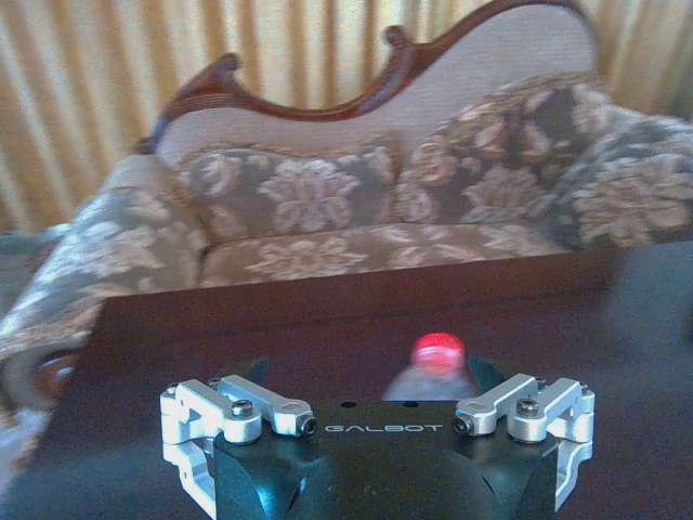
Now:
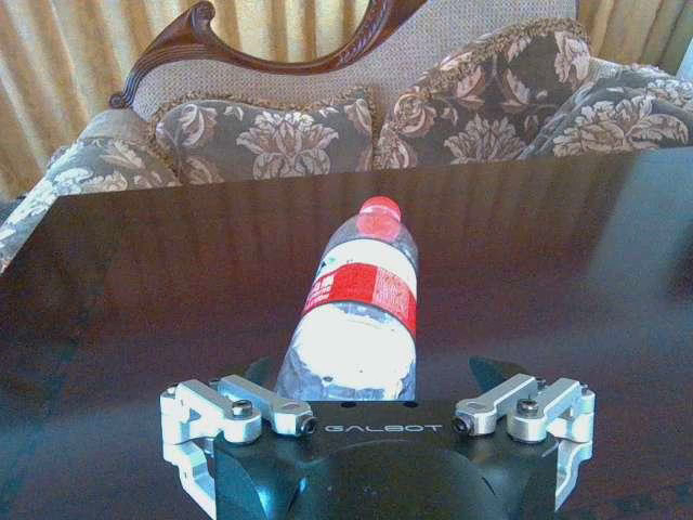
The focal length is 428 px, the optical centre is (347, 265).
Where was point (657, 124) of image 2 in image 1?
[682, 183]
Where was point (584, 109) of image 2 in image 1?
[605, 165]
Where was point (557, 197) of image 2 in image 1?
[601, 305]
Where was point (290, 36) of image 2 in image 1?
[312, 81]
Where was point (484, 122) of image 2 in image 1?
[503, 172]
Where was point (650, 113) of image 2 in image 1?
[675, 171]
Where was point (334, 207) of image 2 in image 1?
[377, 317]
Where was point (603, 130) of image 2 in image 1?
[625, 187]
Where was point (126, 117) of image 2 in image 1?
[151, 164]
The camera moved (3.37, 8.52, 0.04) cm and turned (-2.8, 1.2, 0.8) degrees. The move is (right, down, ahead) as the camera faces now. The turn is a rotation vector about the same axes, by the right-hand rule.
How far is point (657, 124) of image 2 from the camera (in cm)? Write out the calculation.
Match in image 1: (682, 183)
Lens distortion: small
Corrected for the turn = (682, 183) rotated by (2.8, -1.2, -0.8) degrees = (670, 158)
Shift in y = 158 - 124 = 34 px
Pixels from centre = 158 - 265 = -107 px
Depth = (focal length * move down - pixels from centre * move ahead) / shift = (428 * 8.52 - (-107) * 0.04) / 34 = (3646.56 - (-4.28)) / 34 = 3650.84 / 34 = 107.4 cm
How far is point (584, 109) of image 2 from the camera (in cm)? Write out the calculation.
Match in image 1: (605, 165)
Lens distortion: small
Corrected for the turn = (605, 165) rotated by (2.8, -1.2, -0.8) degrees = (595, 140)
Shift in y = 140 - 109 = 31 px
Pixels from centre = 140 - 265 = -125 px
Depth = (focal length * move down - pixels from centre * move ahead) / shift = (428 * 8.52 - (-125) * 0.04) / 31 = (3646.56 - (-5)) / 31 = 3651.56 / 31 = 117.8 cm
